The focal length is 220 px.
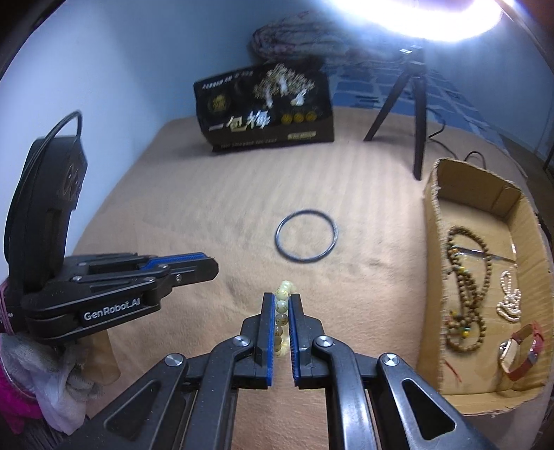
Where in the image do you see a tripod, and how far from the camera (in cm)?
(420, 109), 22.7 cm

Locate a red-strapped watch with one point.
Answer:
(519,353)

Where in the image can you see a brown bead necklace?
(466,279)

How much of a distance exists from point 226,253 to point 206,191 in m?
0.133

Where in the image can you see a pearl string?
(509, 296)

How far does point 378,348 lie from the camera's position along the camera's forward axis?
15.6 cm

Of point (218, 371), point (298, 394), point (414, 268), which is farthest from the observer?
point (414, 268)

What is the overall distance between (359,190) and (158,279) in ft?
0.843

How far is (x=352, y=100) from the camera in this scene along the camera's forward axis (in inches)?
19.52

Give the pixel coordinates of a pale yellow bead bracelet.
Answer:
(280, 314)

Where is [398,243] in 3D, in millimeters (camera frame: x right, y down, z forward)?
(136, 19, 215)

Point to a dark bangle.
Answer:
(307, 235)

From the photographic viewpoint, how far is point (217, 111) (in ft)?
1.113

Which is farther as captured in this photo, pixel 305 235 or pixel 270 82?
pixel 270 82

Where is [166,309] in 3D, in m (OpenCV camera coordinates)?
(-0.135, 0.101, 0.223)

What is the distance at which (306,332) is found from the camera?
0.082m

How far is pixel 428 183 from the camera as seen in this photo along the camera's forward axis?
21.6 centimetres

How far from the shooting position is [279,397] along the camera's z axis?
0.484 ft

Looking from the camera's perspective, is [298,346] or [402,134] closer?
[298,346]

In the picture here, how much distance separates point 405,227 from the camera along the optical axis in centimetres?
22.6

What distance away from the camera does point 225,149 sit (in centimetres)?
39.8

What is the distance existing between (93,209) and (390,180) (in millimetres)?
654

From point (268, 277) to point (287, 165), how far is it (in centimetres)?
18.8
